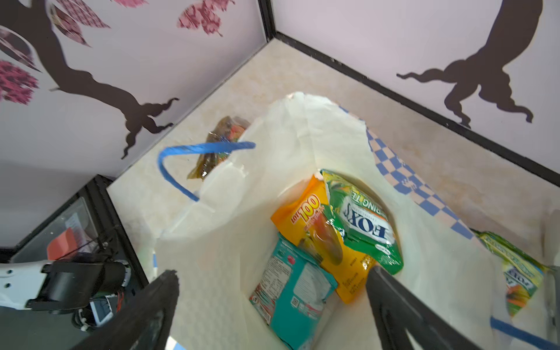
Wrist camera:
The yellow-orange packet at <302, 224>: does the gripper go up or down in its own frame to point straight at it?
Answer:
It's down in the gripper's frame.
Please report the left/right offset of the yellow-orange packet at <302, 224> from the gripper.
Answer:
5.4 cm to the right, more or less.
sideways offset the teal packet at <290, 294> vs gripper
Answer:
Approximately 3.0 cm to the right.
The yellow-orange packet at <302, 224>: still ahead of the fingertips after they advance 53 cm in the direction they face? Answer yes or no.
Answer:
No.
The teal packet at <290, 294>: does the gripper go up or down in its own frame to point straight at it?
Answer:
Go down.
